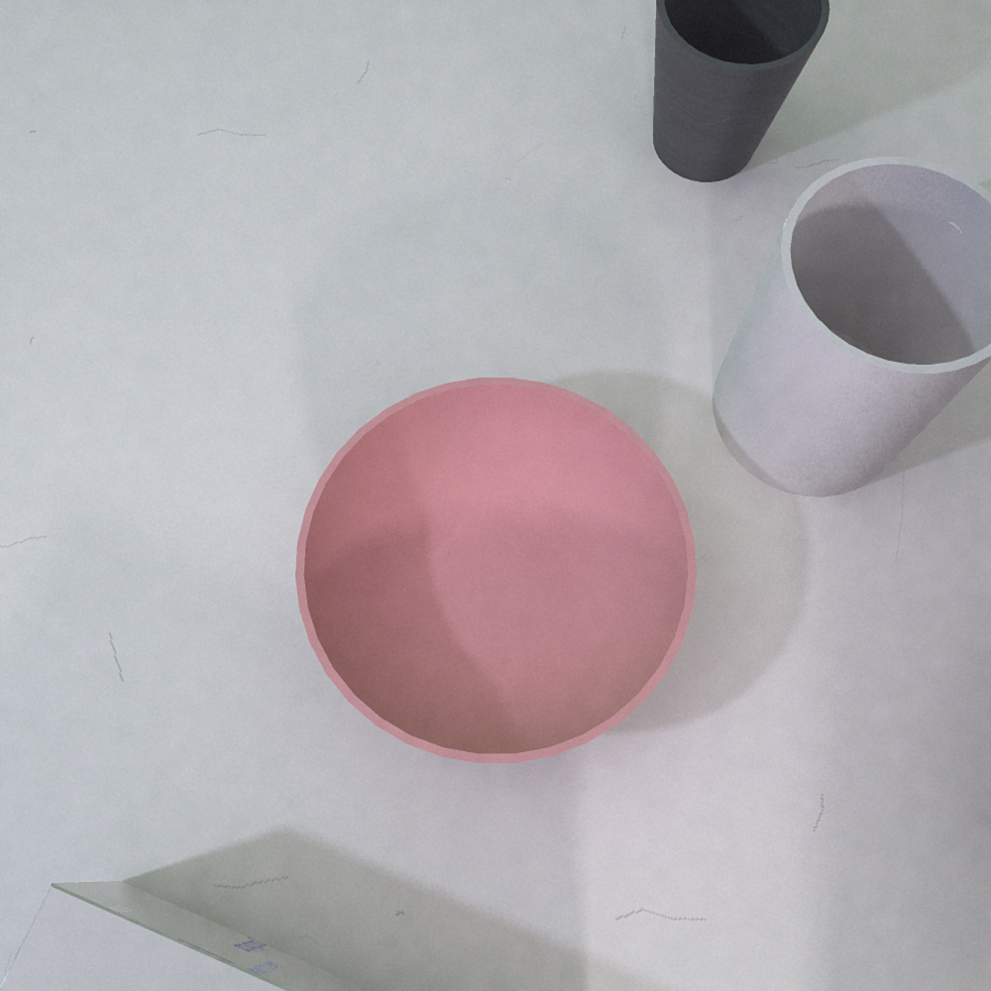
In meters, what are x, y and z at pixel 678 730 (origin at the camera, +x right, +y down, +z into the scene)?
(0.068, 0.087, 0.388)

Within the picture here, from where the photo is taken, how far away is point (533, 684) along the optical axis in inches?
15.24

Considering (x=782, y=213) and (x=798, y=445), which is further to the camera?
(x=782, y=213)

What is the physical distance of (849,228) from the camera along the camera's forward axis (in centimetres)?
37.4

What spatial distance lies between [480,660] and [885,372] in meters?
0.176

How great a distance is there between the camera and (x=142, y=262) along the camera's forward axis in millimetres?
456

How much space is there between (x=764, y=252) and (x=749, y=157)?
4.4cm

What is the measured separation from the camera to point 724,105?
0.412m

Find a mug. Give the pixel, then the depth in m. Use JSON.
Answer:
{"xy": [881, 295], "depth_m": 0.406}

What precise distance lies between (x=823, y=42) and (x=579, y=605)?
0.302 metres

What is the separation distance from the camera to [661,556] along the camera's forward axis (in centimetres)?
38.2

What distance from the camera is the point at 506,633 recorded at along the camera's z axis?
0.396 metres

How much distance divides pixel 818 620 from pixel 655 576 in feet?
0.232

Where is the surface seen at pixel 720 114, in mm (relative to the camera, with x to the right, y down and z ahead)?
(90, -153, 418)

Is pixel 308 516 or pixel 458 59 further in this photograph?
pixel 458 59

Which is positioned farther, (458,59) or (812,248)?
(458,59)

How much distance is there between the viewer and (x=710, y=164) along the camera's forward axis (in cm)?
45.4

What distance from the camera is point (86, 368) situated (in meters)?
0.439
